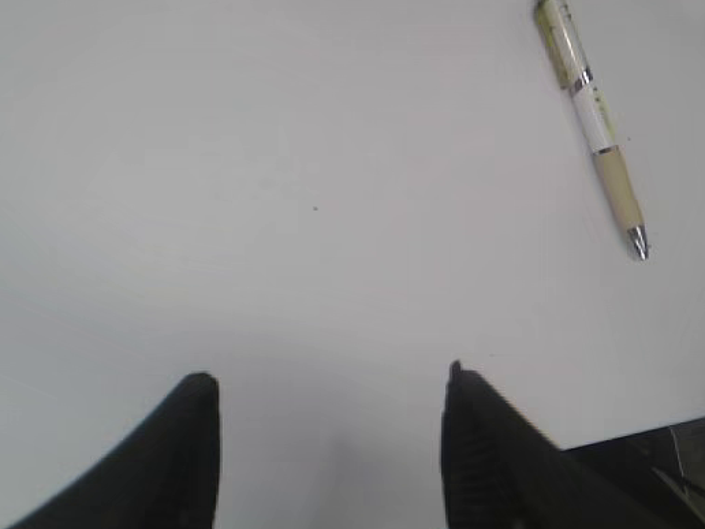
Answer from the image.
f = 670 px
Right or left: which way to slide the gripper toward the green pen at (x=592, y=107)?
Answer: right
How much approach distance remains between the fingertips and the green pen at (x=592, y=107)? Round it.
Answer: 9 inches
